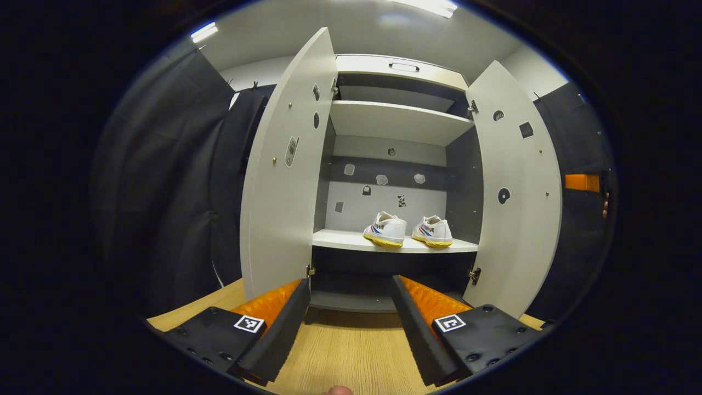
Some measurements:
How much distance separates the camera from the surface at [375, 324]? Roughly 43.1 centimeters.
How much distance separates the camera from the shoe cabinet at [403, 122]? Roughly 53.4 centimeters.
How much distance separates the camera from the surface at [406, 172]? Roughly 68.9 centimeters.
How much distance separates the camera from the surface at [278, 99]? Roughly 17.0 centimeters.
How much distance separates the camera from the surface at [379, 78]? Roughly 48.7 centimeters.
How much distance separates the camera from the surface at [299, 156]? Roughly 27.5 centimeters.
